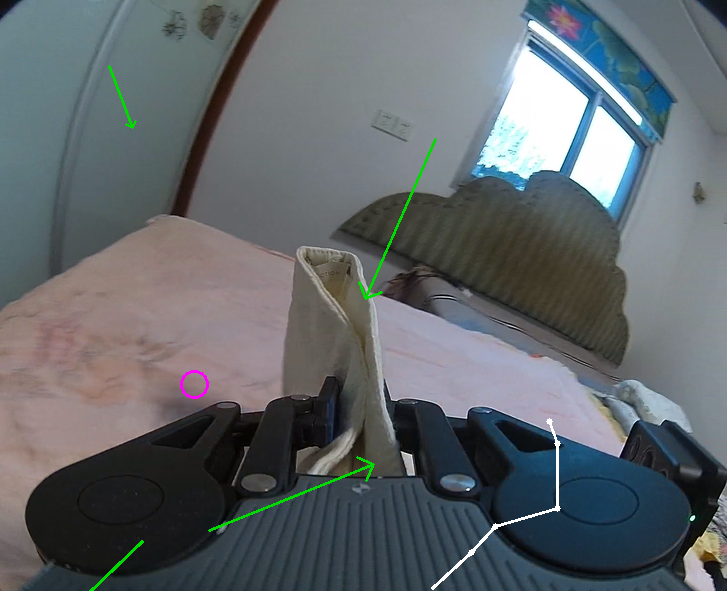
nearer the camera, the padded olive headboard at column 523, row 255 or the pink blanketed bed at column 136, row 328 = the pink blanketed bed
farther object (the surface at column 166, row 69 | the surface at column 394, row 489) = the surface at column 166, row 69
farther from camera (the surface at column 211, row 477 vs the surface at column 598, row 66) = the surface at column 598, row 66
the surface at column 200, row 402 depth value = 0.30 m
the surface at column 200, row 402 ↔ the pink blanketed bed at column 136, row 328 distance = 0.14 m
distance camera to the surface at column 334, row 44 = 1.24 m
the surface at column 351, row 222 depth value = 1.56 m
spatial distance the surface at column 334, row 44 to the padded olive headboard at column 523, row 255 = 1.40 m
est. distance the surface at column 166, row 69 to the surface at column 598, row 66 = 2.28 m
